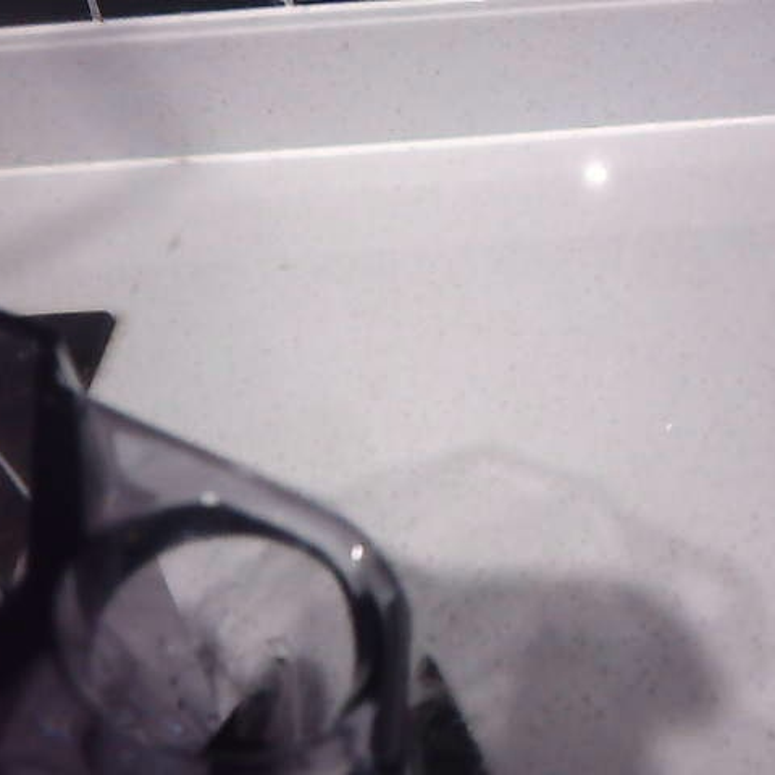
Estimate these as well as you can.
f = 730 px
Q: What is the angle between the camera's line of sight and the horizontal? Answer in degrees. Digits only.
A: 44
